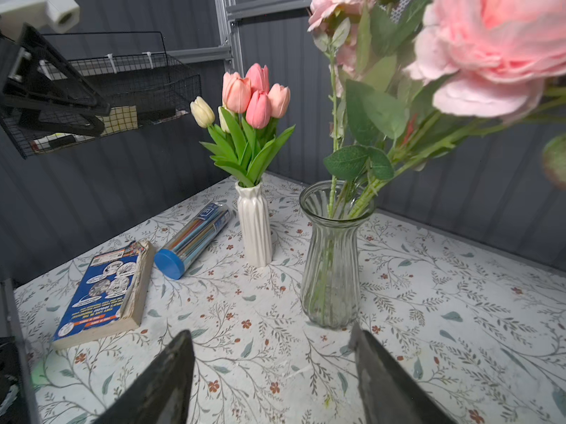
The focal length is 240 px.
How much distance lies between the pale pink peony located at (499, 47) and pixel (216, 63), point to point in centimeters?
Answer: 78.9 centimetres.
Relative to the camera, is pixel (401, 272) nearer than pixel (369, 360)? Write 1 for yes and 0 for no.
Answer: 0
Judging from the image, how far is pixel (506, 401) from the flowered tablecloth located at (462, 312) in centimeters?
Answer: 11.9 centimetres.
